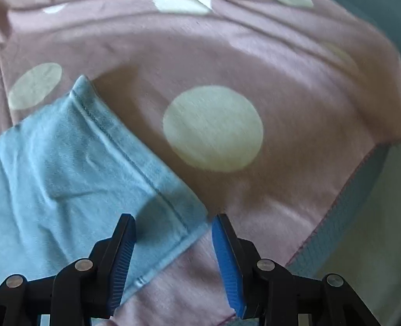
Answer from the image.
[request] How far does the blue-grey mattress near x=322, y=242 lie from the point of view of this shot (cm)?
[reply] The blue-grey mattress near x=322, y=242 sits about 14.7 cm away.
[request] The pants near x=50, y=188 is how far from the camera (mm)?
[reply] 133 mm, roughly.
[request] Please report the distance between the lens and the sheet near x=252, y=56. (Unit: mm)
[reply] I'd estimate 192 mm.
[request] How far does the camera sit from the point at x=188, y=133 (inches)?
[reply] The point at x=188, y=133 sits about 6.2 in away.
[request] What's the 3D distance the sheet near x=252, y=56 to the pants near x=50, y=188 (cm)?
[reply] Somewhere around 19.1 cm.
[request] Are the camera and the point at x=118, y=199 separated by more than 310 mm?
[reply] No.
